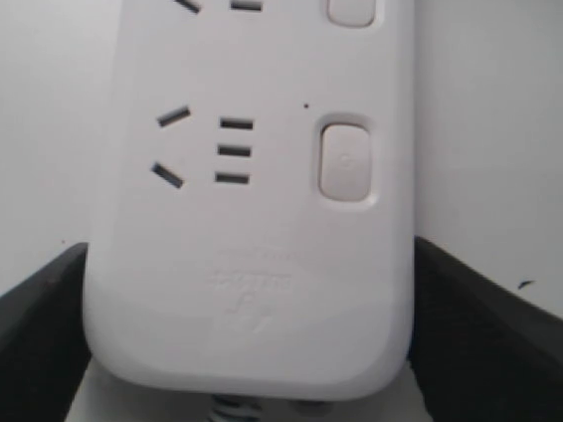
(1) To check whether a tray fits between them, you run a ruler from the switches toward the power strip. Which way in the picture does it point, right or left?
Solution: left
(2) If the arm must grab whichever item is horizontally nearer the right edge of the image, which does it take, the power strip or the switches?
Solution: the switches
